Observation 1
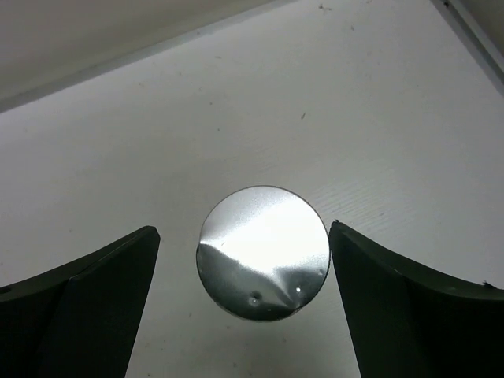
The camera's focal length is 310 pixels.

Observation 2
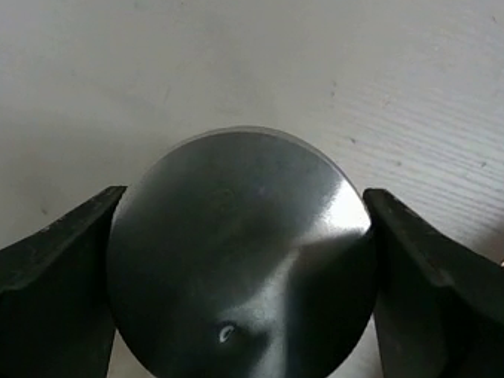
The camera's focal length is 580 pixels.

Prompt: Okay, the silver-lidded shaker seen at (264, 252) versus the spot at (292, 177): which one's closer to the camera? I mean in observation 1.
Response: The silver-lidded shaker seen at (264, 252) is in front.

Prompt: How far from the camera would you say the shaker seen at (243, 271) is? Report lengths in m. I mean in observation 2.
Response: I'd estimate 0.117 m.

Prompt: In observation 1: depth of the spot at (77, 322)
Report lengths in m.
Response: That's 0.082 m.

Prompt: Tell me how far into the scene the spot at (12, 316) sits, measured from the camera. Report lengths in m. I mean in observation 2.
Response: The camera is 0.084 m from the spot at (12, 316).

